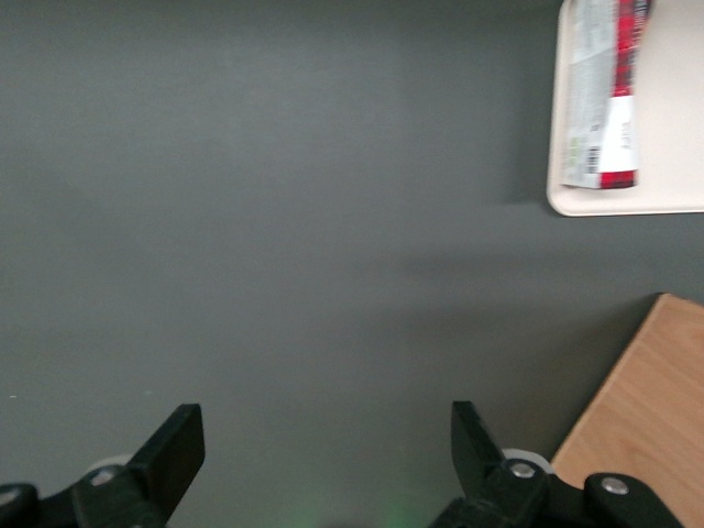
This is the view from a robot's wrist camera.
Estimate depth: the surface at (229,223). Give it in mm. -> 569
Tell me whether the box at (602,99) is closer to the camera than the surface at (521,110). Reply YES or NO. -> YES
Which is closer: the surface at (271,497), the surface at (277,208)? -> surface at (277,208)
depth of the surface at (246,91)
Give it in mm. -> 524
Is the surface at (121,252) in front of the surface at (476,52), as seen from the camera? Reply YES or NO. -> NO
